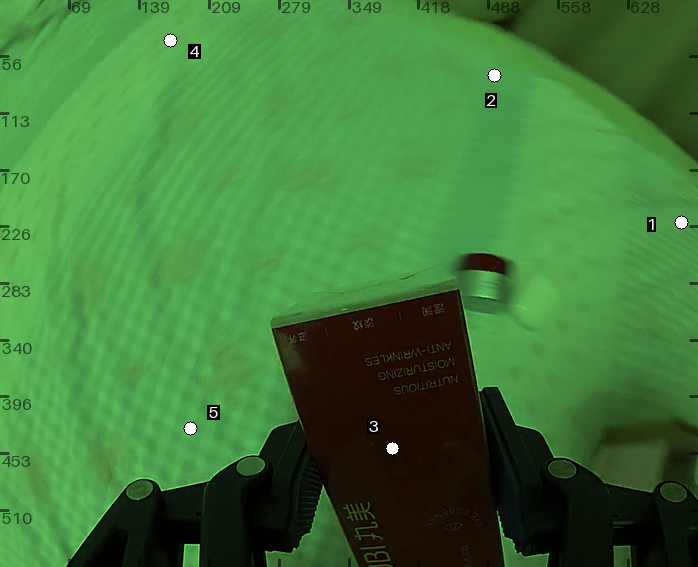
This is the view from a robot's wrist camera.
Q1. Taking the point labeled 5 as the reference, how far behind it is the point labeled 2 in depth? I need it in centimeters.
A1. Depth difference is 19.8 cm.

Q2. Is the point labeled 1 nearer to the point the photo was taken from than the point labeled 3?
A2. no

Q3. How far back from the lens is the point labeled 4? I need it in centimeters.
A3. It's roughly 46.8 cm from the lens.

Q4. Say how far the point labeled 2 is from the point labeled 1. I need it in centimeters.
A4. Just about 40.2 cm.

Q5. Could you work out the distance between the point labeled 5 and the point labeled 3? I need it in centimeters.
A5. It comes to 29.1 cm.

